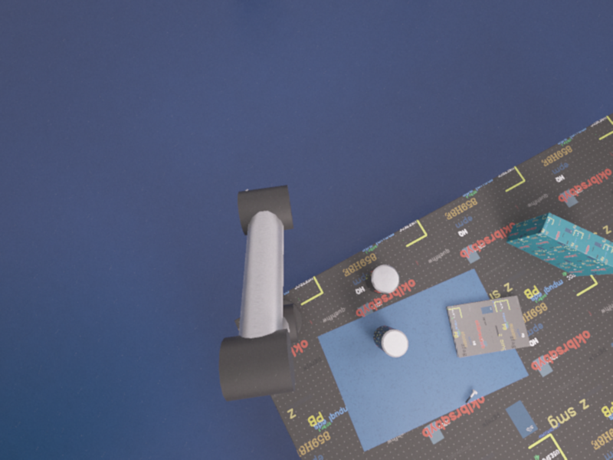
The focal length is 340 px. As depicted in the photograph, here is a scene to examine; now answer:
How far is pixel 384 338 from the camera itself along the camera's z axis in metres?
0.839

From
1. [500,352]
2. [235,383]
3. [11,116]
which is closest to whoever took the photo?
[235,383]

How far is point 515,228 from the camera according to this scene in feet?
3.256

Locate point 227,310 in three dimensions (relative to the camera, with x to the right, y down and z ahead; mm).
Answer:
(-370, 377, 1566)

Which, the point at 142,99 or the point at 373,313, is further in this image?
the point at 142,99

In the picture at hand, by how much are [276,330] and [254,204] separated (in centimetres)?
23.9

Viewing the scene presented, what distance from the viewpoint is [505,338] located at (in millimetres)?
940

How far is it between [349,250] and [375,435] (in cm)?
84.1

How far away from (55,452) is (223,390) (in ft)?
5.180

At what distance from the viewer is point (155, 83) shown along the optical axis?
1796 millimetres

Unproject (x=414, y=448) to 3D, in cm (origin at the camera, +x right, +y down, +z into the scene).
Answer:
(29.1, 58.7, 90.1)

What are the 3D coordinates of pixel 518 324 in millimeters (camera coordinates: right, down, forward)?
(597, 267, 946)

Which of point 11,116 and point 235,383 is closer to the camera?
point 235,383

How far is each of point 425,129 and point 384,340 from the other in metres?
1.267

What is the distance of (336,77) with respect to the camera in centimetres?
179.2

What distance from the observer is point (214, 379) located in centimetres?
150.8

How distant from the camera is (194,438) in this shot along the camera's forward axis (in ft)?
4.802

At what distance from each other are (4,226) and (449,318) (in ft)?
6.674

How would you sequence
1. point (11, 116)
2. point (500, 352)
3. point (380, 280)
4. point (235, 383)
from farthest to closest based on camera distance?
point (11, 116), point (500, 352), point (380, 280), point (235, 383)

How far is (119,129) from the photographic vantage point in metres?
1.747

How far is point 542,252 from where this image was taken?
3.113 ft

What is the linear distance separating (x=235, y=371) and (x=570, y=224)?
0.889 metres
